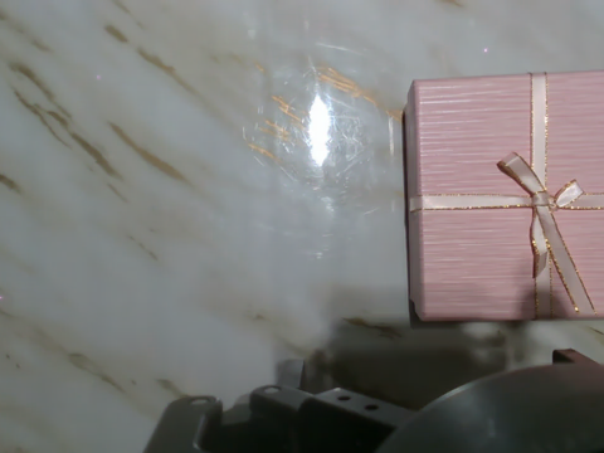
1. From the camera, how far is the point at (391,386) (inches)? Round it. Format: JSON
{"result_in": 17}
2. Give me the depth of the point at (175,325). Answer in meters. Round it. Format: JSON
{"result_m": 0.43}
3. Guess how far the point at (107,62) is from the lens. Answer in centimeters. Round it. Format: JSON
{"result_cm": 43}
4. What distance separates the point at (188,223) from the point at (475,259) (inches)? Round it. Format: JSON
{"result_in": 8}
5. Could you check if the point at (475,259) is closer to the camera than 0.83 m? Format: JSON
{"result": true}
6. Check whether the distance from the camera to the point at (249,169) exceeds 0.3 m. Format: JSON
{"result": true}
